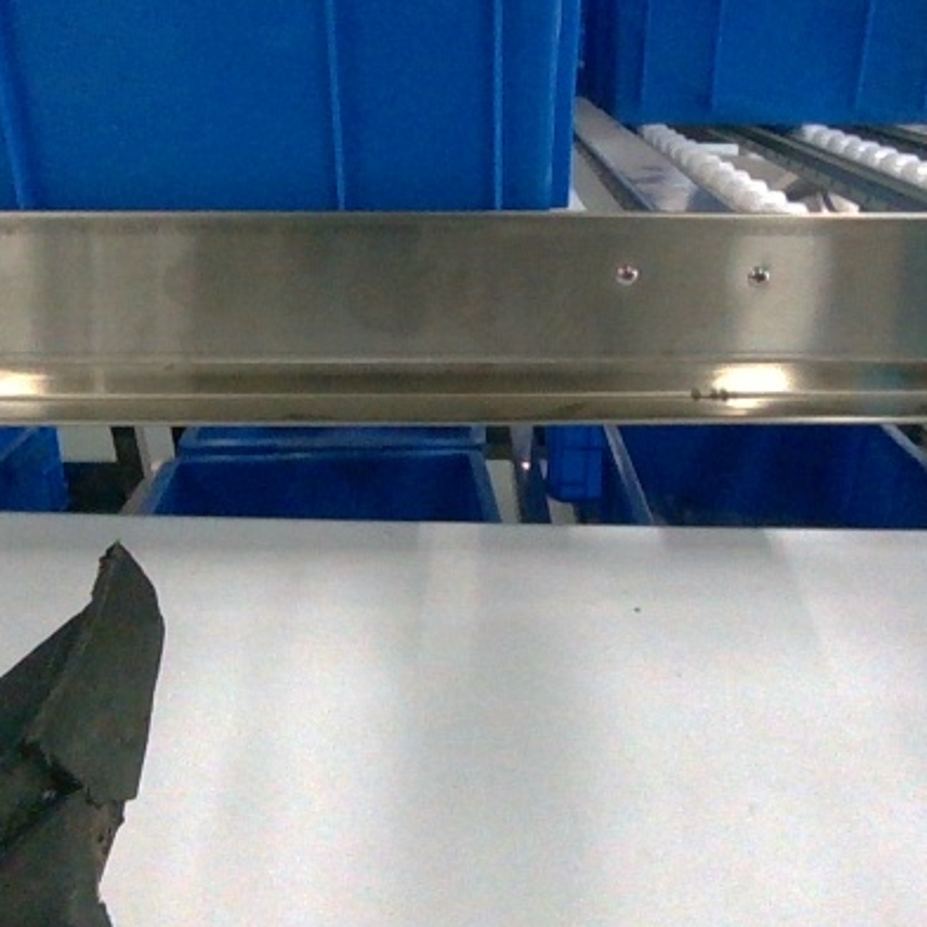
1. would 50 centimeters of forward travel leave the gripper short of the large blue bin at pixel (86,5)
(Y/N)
N
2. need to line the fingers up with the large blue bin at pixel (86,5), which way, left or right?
left
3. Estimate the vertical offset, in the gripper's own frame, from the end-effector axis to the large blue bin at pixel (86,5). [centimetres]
1.2 up
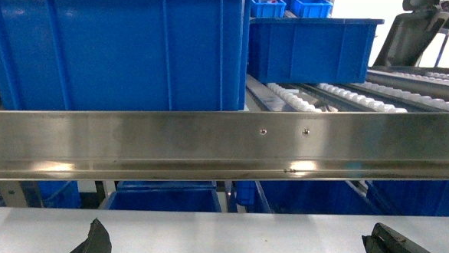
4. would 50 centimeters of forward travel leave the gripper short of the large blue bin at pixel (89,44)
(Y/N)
N
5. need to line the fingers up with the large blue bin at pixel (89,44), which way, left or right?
left
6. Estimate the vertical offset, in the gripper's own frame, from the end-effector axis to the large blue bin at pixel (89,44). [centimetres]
1.2 up
